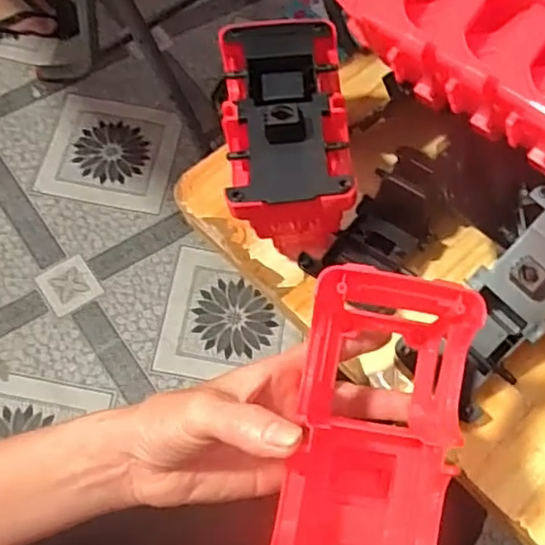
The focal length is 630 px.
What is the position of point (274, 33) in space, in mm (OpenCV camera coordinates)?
(6, -165, 460)

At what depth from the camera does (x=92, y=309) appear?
107.7 cm

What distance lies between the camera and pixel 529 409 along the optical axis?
1.290 feet

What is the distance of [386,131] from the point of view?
20.12 inches

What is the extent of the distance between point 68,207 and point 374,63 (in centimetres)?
76.3

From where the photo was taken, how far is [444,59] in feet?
1.256

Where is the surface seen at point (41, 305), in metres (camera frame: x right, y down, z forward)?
(-0.352, 0.057, 1.091)

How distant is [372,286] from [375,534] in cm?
13.7

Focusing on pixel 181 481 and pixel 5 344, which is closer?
pixel 181 481

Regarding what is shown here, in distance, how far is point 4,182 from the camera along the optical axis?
1.214 m

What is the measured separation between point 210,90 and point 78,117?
0.798 feet

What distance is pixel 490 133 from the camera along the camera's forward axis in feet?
1.358

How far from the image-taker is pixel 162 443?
324mm

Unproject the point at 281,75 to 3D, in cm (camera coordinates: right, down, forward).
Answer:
(1.1, -13.3, 44.8)

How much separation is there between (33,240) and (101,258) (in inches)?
4.63

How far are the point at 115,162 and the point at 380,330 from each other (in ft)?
3.058

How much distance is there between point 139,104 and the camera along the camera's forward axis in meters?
1.248

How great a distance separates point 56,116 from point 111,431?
3.357 ft

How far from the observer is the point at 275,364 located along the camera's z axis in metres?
0.346
